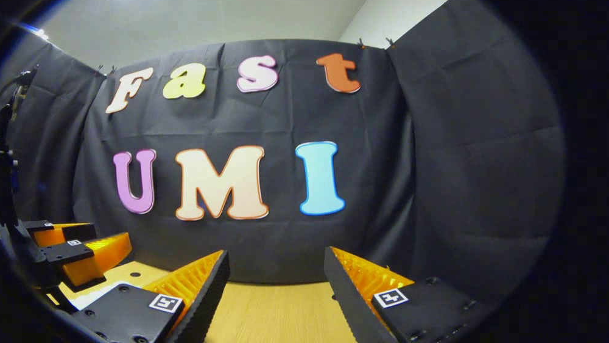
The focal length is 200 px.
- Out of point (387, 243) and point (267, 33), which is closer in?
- Point (387, 243)
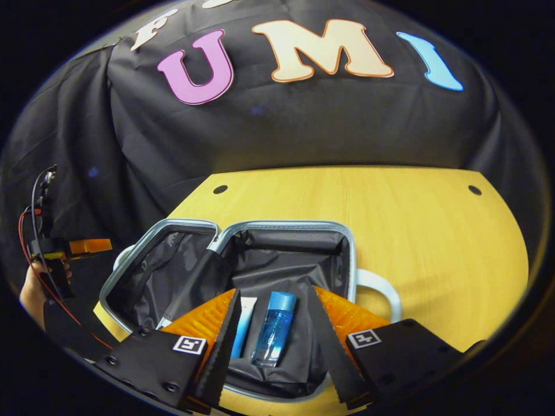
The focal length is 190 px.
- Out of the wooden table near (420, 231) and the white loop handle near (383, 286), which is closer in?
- The white loop handle
